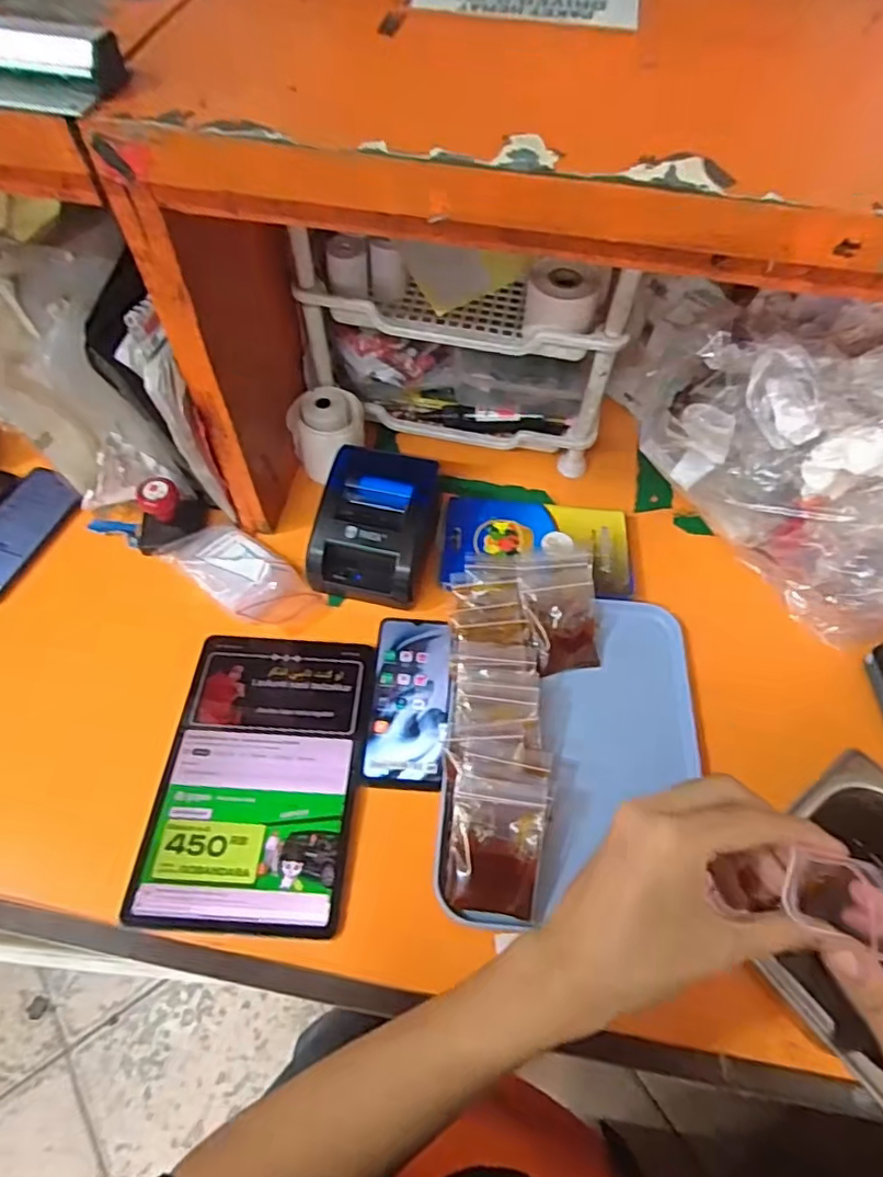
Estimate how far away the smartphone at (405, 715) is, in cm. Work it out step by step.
Edge pixels: (416, 620), (400, 788)
True size parallel to the image plane ~ 15.5 cm
Size in the image = sqrt((416 - 400)**2 + (788 - 620)**2) = 169 px
Focal length ~ 620 px
Depth = focal length * true size / size in the image = 620 * 15.5 / 169 = 56.9 cm
